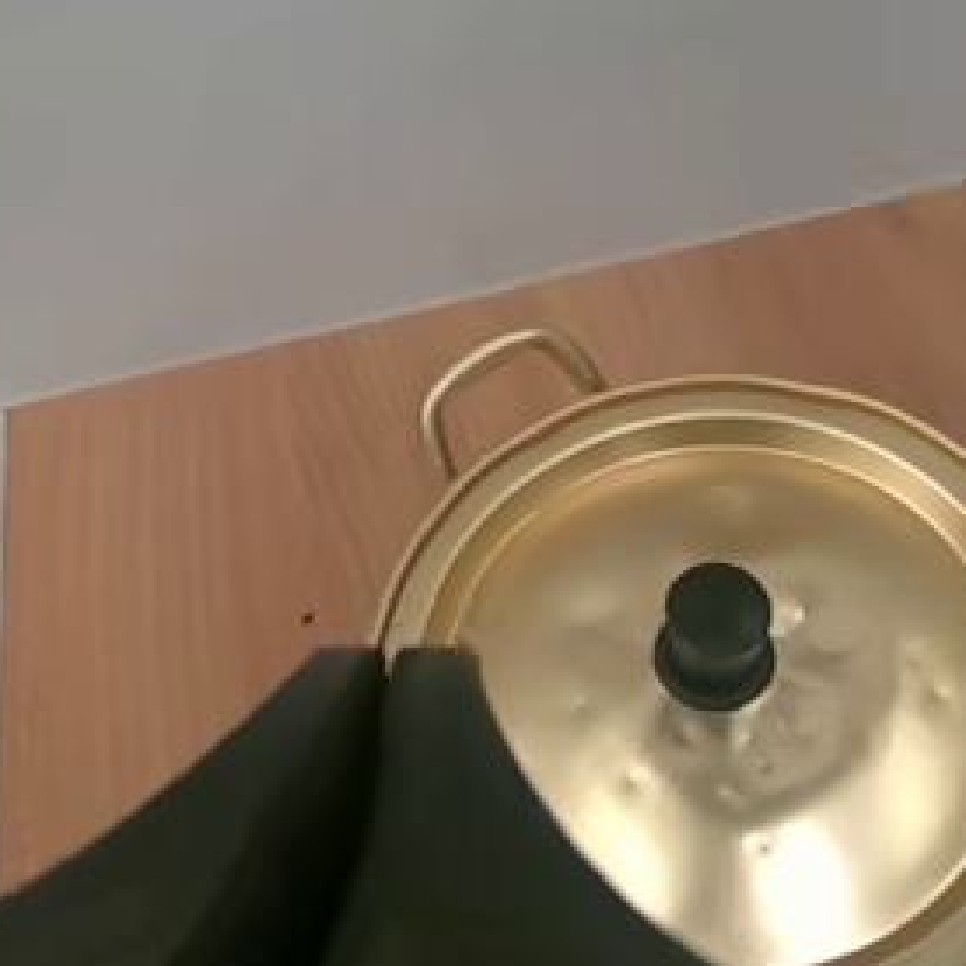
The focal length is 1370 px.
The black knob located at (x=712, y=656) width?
about 2.3 centimetres
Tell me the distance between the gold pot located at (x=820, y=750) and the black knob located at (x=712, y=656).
about 3.4 centimetres
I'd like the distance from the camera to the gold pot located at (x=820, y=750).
about 30.0 centimetres
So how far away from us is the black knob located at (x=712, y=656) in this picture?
about 29.2 centimetres
